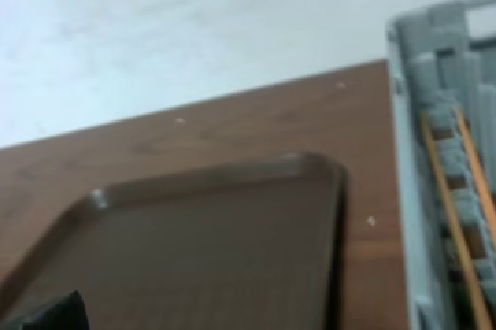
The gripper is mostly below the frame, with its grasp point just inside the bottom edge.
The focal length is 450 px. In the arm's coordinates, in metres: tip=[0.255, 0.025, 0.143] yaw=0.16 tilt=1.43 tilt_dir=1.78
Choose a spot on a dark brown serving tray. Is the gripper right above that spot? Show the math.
Dark brown serving tray: at (191, 251)
Where the gripper would land: below the image
Error right in the image: about -0.154 m
Error up in the image: about 0.212 m
Image right, in the arm's axes = (cos(yaw), sin(yaw)) = (cos(0.16), sin(0.16)) = (0.987, 0.159)
Image up, in the arm's axes = (-sin(yaw), cos(yaw)) = (-0.159, 0.987)
Move = error right * image right + error up * image up = -0.154 * (0.987, 0.159) + 0.212 * (-0.159, 0.987) = (-0.186, 0.185) m
Goal = tip + move = (0.255, 0.025) + (-0.186, 0.185) = (0.069, 0.210) m
Distance to move = sqrt((-0.186)^2 + 0.185^2) = 0.262 m
Lined up (within 0.02 m)? 0.262 >= 0.02, so no
